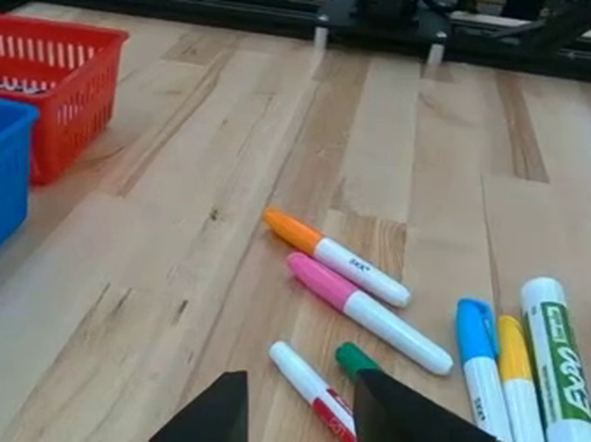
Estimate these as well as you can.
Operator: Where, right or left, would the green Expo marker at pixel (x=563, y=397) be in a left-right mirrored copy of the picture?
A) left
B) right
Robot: A
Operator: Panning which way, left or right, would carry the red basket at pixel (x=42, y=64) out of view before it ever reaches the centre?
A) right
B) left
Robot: A
